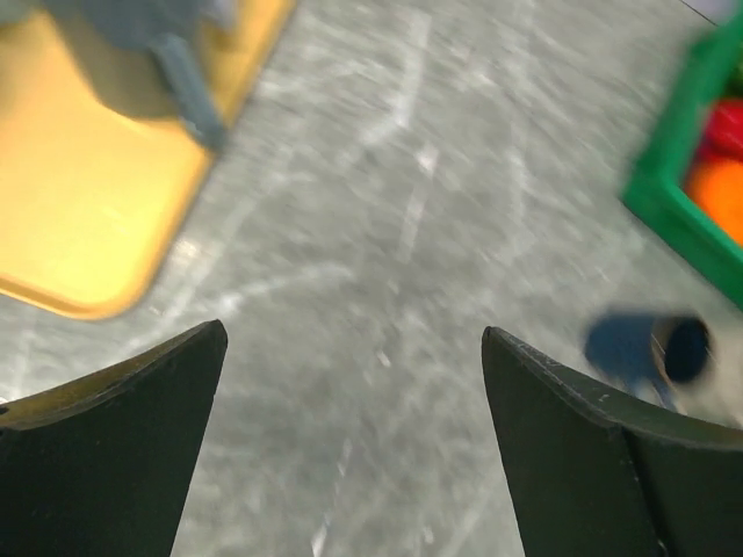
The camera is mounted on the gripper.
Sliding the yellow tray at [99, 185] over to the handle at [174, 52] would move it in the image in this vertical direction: up.
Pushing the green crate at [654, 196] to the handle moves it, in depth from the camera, closer
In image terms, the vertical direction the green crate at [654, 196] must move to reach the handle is up.
